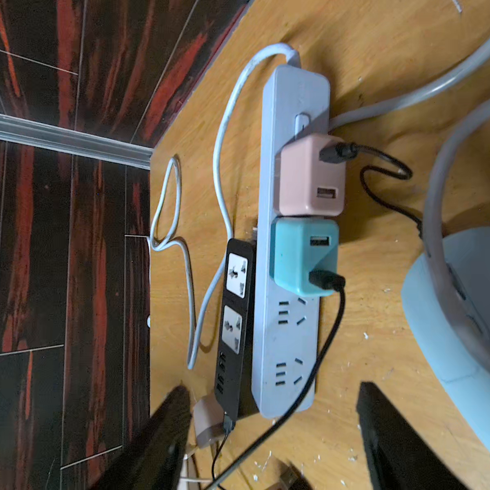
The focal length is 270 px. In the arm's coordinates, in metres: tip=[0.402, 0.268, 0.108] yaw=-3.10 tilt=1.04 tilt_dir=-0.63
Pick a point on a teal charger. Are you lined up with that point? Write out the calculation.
Teal charger: pixel (307, 237)
Where the gripper would land if lowered vertically: (419, 354)
Error right in the image ≈ -0.028 m
Error up in the image ≈ 0.059 m
Image right, in the arm's axes = (cos(yaw), sin(yaw)) = (cos(-3.10), sin(-3.10)) = (-0.999, -0.042)
Image up, in the arm's axes = (-sin(yaw), cos(yaw)) = (0.042, -0.999)
Move = error right × image right + error up × image up = -0.028 × (-0.999, -0.042) + 0.059 × (0.042, -0.999) = (0.030, -0.058) m
Target = tip + move = (0.402, 0.268) + (0.030, -0.058) = (0.432, 0.210) m
Distance to move = √(0.030² + (-0.058)²) = 0.065 m
Lined up (within 0.02 m)? 0.065 ≥ 0.02, so no
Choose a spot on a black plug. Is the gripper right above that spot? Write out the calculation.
Black plug: pixel (326, 279)
Where the gripper would land if lowered vertically: (419, 354)
Error right in the image ≈ -0.018 m
Error up in the image ≈ 0.038 m
Image right, in the arm's axes = (cos(yaw), sin(yaw)) = (cos(-3.10), sin(-3.10)) = (-0.999, -0.042)
Image up, in the arm's axes = (-sin(yaw), cos(yaw)) = (0.042, -0.999)
Move = error right × image right + error up × image up = -0.018 × (-0.999, -0.042) + 0.038 × (0.042, -0.999) = (0.020, -0.037) m
Target = tip + move = (0.402, 0.268) + (0.020, -0.037) = (0.422, 0.231) m
Distance to move = √(0.020² + (-0.037)²) = 0.042 m
Lined up (within 0.02 m)? 0.042 ≥ 0.02, so no
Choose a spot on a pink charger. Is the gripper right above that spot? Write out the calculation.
Pink charger: pixel (312, 181)
Where the gripper would land if lowered vertically: (419, 354)
Error right in the image ≈ -0.022 m
Error up in the image ≈ 0.086 m
Image right, in the arm's axes = (cos(yaw), sin(yaw)) = (cos(-3.10), sin(-3.10)) = (-0.999, -0.042)
Image up, in the arm's axes = (-sin(yaw), cos(yaw)) = (0.042, -0.999)
Move = error right × image right + error up × image up = -0.022 × (-0.999, -0.042) + 0.086 × (0.042, -0.999) = (0.026, -0.085) m
Target = tip + move = (0.402, 0.268) + (0.026, -0.085) = (0.428, 0.183) m
Distance to move = √(0.026² + (-0.085)²) = 0.089 m
Lined up (within 0.02 m)? 0.089 ≥ 0.02, so no
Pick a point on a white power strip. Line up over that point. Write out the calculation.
White power strip: pixel (296, 97)
Where the gripper would land if lowered vertically: (419, 354)
Error right in the image ≈ -0.049 m
Error up in the image ≈ 0.147 m
Image right, in the arm's axes = (cos(yaw), sin(yaw)) = (cos(-3.10), sin(-3.10)) = (-0.999, -0.042)
Image up, in the arm's axes = (-sin(yaw), cos(yaw)) = (0.042, -0.999)
Move = error right × image right + error up × image up = -0.049 × (-0.999, -0.042) + 0.147 × (0.042, -0.999) = (0.055, -0.145) m
Target = tip + move = (0.402, 0.268) + (0.055, -0.145) = (0.457, 0.123) m
Distance to move = √(0.055² + (-0.145)²) = 0.155 m
Already lined up (within 0.02 m)? 0.155 ≥ 0.02, so no
